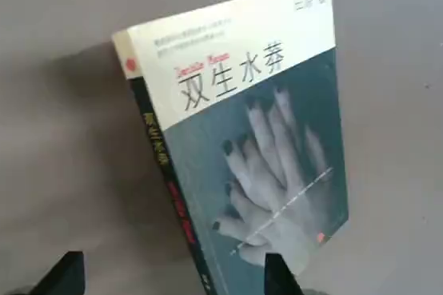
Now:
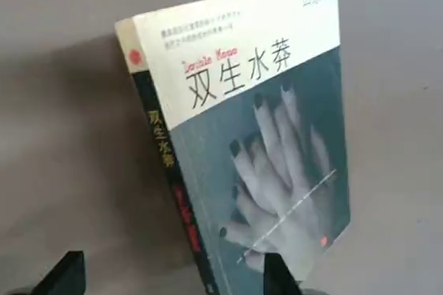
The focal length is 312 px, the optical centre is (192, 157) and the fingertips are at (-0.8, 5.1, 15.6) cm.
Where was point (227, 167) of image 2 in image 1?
[220, 165]
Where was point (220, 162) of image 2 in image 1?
[213, 160]
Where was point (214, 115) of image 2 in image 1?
[207, 116]
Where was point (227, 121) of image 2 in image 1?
[220, 122]
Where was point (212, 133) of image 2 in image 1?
[205, 134]
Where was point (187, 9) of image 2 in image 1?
[179, 20]
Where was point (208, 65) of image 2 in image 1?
[200, 70]
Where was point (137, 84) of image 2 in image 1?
[133, 88]
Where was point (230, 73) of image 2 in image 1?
[222, 77]
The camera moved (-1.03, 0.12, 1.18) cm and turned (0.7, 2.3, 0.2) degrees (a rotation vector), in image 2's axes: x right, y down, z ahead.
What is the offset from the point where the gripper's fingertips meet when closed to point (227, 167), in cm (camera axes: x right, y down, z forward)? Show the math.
Match in image 1: (220, 165)
Lens distortion: small
With the camera's turn undone = (220, 165) rotated by (-0.7, -2.3, -0.2) degrees = (207, 169)
Disparity in x = 207 − 227 = -20 px
Pixels from centre = 207 − 192 = 15 px
Depth = (focal length × move right − pixels from centre × move ahead) ÷ disparity = (312 × (-1.03) − 15 × 1.18) ÷ (-20) = (-321.36 − 17.7) ÷ (-20) = -339.06 ÷ (-20) = 17.0 cm
Right of the camera = (x − centre x) × depth ÷ focal length = (227 − 192) × 17.0 ÷ 312 = 1.9 cm
Down from the camera = (y − centre y) × depth ÷ focal length = (167 − 157) × 17.0 ÷ 312 = 0.5 cm
Offset = (right, down, depth) − fingertips = (1.9, 0.5, 17.0) − (-0.8, 5.1, 15.6) = (2.7, -4.6, 1.4) cm
If I closed now, would that point be between the fingertips? no
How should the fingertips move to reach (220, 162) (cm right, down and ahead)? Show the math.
Match in image 1: (213, 160)
Lens distortion: small
With the camera's turn undone = (213, 160) rotated by (-0.7, -2.3, -0.2) degrees = (200, 164)
Disparity in x = 200 − 220 = -20 px
Pixels from centre = 200 − 192 = 8 px
Depth = (focal length × move right − pixels from centre × move ahead) ÷ disparity = (312 × (-1.03) − 8 × 1.18) ÷ (-20) = (-321.36 − 9.44) ÷ (-20) = -330.8 ÷ (-20) = 16.5 cm
Right of the camera = (x − centre x) × depth ÷ focal length = (220 − 192) × 16.5 ÷ 312 = 1.5 cm
Down from the camera = (y − centre y) × depth ÷ focal length = (162 − 157) × 16.5 ÷ 312 = 0.3 cm
Offset = (right, down, depth) − fingertips = (1.5, 0.3, 16.5) − (-0.8, 5.1, 15.6) = (2.3, -4.8, 0.9) cm
If I closed now, would that point be between the fingertips? no
